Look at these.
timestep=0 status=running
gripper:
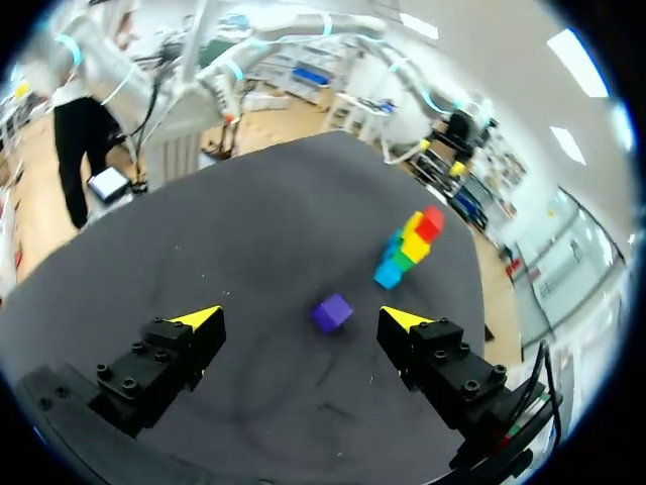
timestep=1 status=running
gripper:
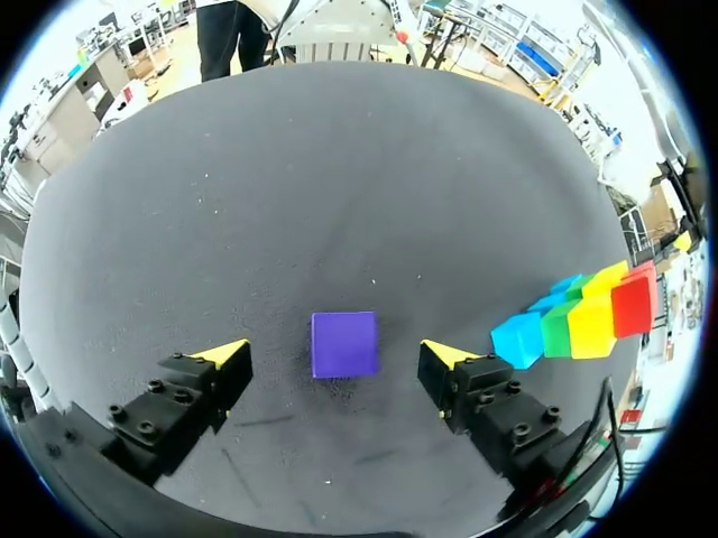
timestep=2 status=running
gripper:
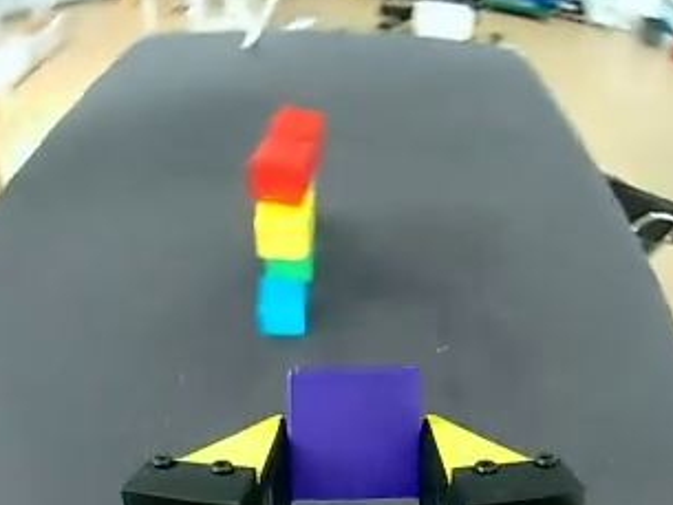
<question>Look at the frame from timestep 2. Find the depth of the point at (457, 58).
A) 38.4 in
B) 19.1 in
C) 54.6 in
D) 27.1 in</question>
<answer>D</answer>
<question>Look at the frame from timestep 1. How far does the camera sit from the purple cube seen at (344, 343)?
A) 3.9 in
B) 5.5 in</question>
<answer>A</answer>
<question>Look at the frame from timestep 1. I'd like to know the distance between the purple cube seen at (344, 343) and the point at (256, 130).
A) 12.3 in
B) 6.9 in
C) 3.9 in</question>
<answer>B</answer>
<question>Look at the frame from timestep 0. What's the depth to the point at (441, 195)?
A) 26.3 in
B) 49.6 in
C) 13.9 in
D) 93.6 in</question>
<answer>D</answer>
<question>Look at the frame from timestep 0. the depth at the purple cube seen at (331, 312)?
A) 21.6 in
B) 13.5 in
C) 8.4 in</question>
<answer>C</answer>
